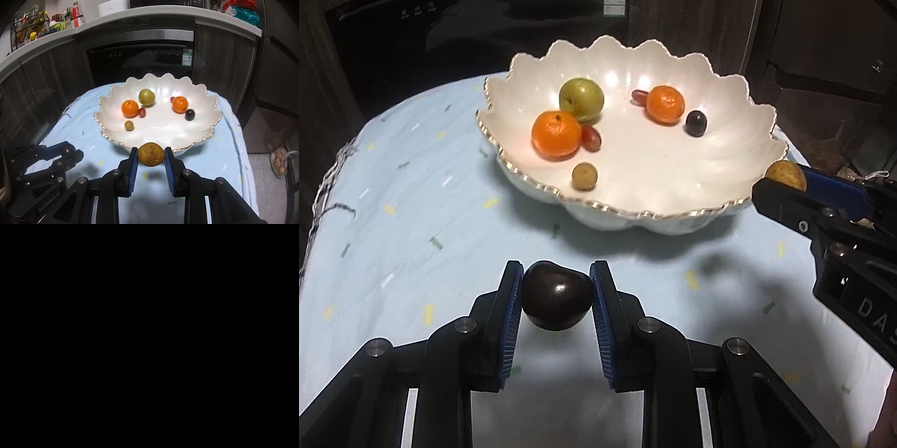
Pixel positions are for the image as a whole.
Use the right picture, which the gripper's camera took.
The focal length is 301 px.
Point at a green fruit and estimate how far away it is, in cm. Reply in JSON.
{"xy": [582, 99], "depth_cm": 28.9}
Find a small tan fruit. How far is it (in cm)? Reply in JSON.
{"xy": [584, 175], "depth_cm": 24.1}
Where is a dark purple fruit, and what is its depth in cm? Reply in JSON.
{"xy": [556, 295], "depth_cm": 10.5}
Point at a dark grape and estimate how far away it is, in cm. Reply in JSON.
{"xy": [696, 122], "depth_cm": 28.7}
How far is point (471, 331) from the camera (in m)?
0.071
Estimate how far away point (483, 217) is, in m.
0.246
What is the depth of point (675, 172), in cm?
26.3
